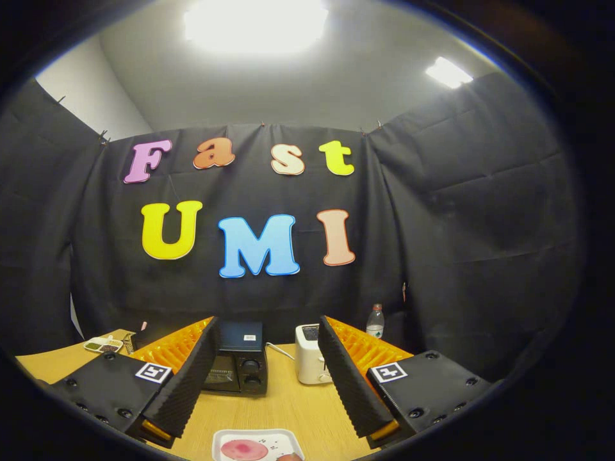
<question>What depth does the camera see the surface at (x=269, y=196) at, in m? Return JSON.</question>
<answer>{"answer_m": 0.988}</answer>
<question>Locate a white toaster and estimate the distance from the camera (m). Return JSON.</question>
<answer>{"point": [311, 362], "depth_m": 0.412}</answer>
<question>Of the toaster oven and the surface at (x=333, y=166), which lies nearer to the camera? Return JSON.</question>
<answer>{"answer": "toaster oven"}</answer>
